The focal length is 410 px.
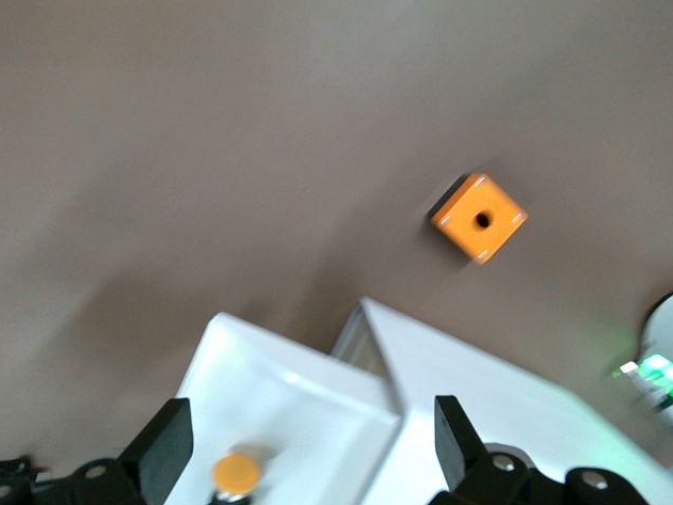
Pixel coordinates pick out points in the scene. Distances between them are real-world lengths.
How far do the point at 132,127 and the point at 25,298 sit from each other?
27.1 centimetres

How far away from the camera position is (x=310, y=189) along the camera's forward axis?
525 mm

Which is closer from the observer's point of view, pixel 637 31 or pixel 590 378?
pixel 637 31

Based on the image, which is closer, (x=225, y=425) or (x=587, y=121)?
(x=225, y=425)

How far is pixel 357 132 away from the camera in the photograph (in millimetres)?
511

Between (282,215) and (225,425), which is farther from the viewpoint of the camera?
(282,215)

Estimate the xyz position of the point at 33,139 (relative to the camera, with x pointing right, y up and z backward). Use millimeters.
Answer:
(-364, 136, -495)

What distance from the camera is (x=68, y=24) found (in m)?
0.469

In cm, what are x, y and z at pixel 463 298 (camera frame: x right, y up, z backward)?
(17.6, -6.3, -56.9)

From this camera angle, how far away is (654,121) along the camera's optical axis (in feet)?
1.719

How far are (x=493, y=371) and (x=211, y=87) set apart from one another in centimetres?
48.7

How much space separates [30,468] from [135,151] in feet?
1.610

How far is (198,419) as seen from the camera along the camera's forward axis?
352 millimetres

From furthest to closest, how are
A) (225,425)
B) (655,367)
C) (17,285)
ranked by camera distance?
(655,367) > (17,285) > (225,425)

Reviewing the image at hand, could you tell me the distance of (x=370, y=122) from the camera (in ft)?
1.668

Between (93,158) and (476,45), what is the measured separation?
485 mm

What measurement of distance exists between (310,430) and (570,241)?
1.413 feet

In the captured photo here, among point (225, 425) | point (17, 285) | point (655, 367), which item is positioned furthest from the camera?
point (655, 367)

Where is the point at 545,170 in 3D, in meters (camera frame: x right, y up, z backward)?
(0.273, 0.107, -0.533)

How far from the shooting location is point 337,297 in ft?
1.837

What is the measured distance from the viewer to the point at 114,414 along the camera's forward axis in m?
0.588

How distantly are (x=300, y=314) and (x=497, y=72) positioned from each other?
1.304ft

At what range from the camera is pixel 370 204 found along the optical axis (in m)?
0.533
